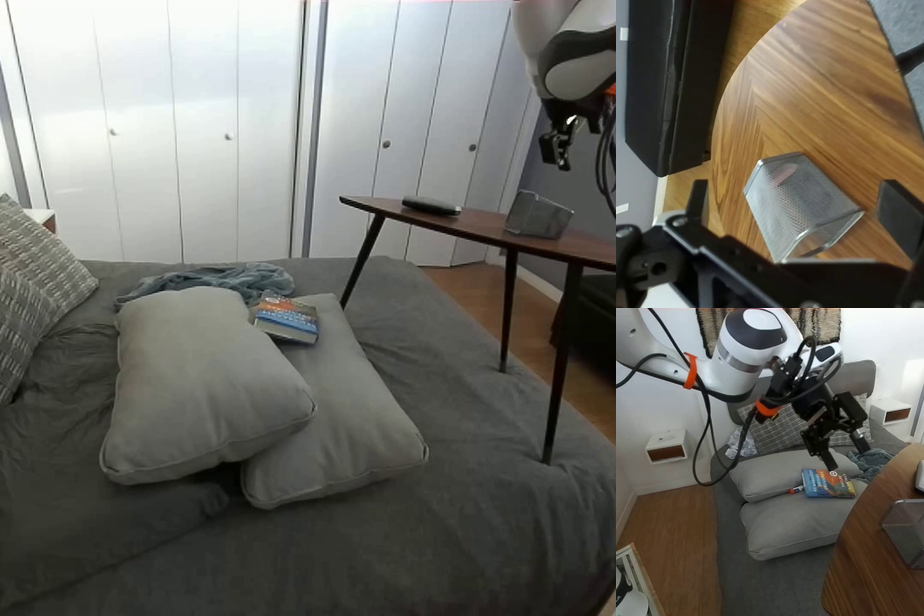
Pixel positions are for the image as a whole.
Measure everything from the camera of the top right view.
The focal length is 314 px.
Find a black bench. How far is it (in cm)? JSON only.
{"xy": [672, 85], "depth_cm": 171.8}
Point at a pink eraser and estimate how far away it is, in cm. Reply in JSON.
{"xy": [784, 173], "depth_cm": 37.2}
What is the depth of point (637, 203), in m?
2.867
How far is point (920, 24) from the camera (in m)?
0.689
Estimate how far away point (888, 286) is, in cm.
8.6
